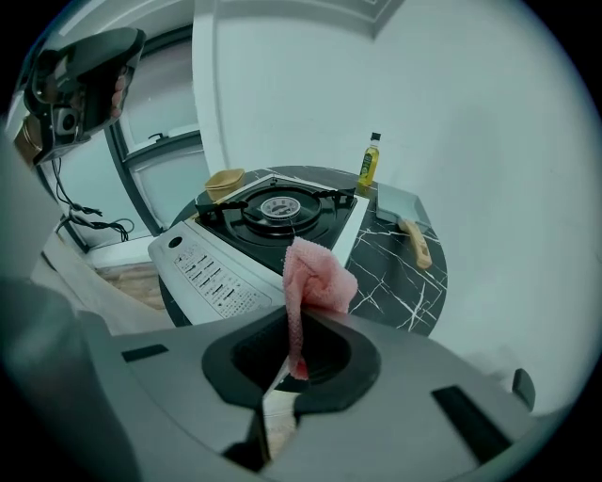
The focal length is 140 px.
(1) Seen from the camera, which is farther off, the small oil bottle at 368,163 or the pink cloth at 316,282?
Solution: small oil bottle
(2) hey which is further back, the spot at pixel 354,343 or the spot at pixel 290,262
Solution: spot at pixel 290,262
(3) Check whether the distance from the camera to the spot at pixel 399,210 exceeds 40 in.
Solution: no
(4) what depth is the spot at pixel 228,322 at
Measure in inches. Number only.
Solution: 2.8
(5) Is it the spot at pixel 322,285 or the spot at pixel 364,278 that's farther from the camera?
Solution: spot at pixel 364,278
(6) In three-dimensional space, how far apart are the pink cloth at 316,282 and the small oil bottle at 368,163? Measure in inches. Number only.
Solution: 22.5
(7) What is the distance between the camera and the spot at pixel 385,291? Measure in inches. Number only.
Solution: 8.5
